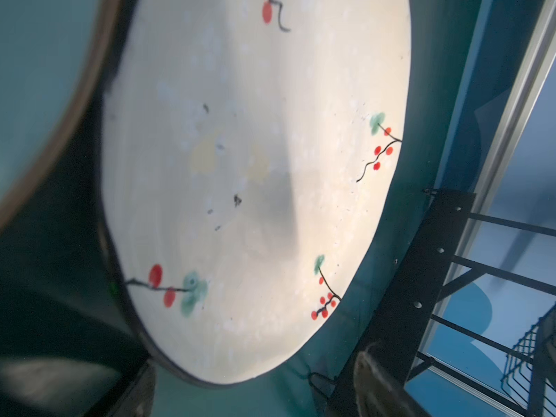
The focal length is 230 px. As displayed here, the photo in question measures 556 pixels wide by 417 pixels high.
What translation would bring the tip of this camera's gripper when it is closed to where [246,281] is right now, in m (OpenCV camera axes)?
(-0.004, -0.028, 0.014)

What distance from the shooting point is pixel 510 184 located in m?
0.47

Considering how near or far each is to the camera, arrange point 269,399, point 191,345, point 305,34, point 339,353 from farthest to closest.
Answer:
point 339,353 > point 269,399 > point 305,34 > point 191,345

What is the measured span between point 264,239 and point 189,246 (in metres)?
0.04

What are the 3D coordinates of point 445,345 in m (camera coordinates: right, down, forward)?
(0.541, 0.418, 0.789)

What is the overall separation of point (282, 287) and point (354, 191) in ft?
0.28

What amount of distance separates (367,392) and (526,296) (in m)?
0.70

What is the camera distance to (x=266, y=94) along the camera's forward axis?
8.8 cm

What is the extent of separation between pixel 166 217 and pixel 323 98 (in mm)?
89

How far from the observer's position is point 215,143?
7.4cm

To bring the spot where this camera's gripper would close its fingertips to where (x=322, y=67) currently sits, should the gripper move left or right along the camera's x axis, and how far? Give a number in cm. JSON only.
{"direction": "right", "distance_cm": 2.9}

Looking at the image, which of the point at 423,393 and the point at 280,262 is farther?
the point at 423,393

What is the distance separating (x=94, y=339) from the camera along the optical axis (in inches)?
2.53

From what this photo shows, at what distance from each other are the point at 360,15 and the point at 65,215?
0.14m

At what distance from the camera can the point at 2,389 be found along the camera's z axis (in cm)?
4.9

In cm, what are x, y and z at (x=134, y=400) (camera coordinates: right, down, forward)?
(-4.5, 5.6, 6.4)

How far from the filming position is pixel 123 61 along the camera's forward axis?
0.05 m

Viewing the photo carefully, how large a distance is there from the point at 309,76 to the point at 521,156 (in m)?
0.51

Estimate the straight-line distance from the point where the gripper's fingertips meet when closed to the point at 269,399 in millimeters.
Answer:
118

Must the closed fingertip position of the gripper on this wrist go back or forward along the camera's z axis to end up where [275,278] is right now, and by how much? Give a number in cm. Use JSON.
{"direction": "forward", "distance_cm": 3.4}

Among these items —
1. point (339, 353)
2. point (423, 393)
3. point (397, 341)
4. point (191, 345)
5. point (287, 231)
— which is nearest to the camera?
point (191, 345)

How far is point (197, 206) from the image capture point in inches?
2.90

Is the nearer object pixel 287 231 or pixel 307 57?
pixel 307 57

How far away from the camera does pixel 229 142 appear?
79mm

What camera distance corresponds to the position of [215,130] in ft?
0.24

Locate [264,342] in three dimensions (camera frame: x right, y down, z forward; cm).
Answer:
(-0.8, 6.7, 11.9)

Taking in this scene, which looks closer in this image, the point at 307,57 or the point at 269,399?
the point at 307,57
